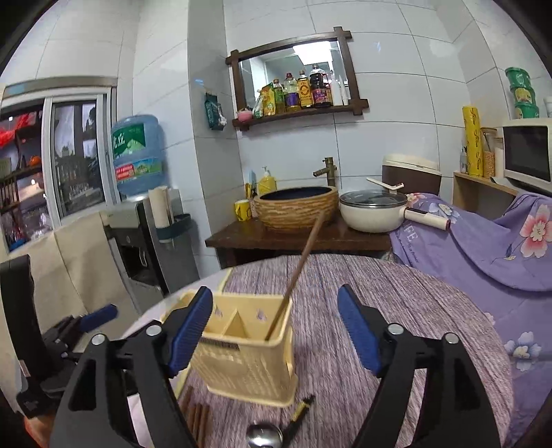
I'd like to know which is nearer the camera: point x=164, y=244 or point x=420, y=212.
Point x=420, y=212 sits closer.
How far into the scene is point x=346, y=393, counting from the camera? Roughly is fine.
It's 22 cm away.
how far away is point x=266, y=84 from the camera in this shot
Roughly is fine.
103 cm or so.
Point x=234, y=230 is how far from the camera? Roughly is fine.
101 cm, roughly.
